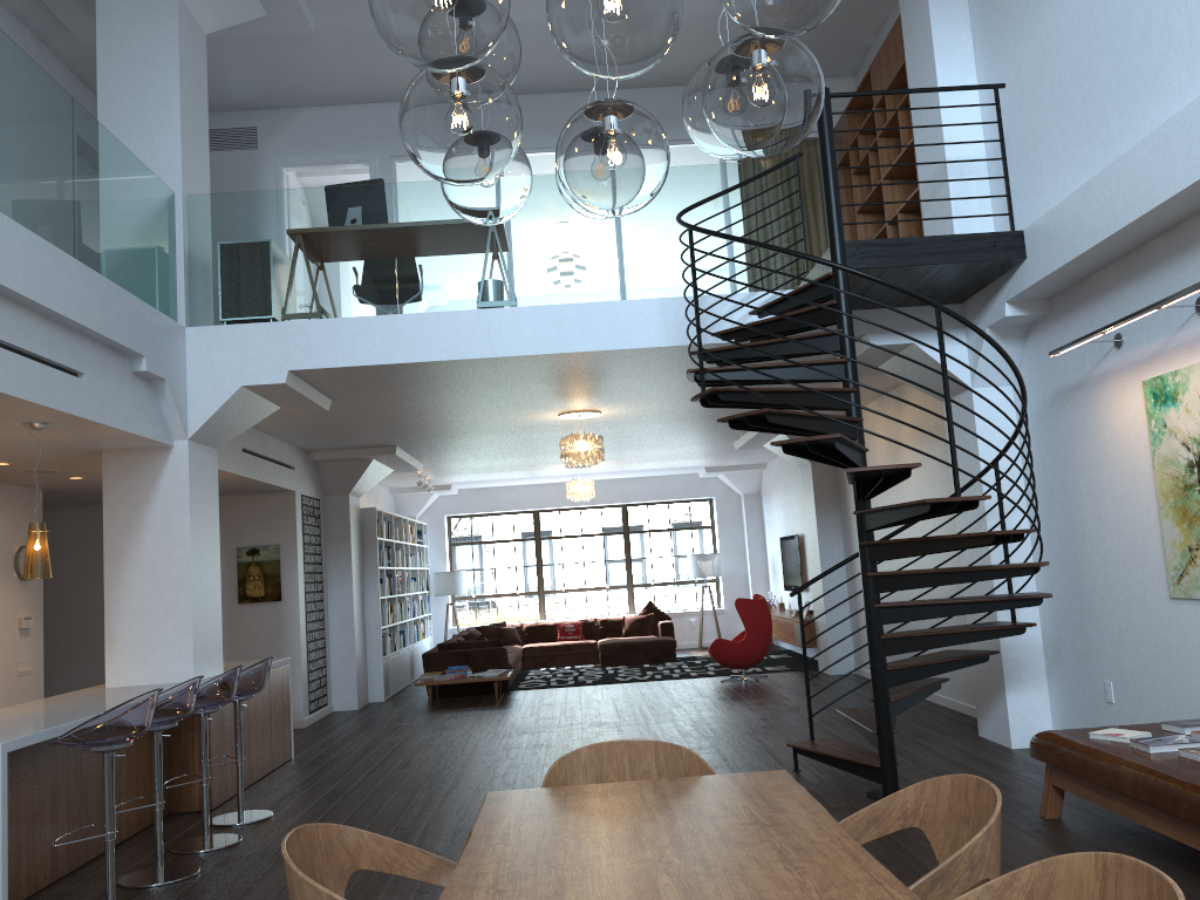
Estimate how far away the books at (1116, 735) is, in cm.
501.6
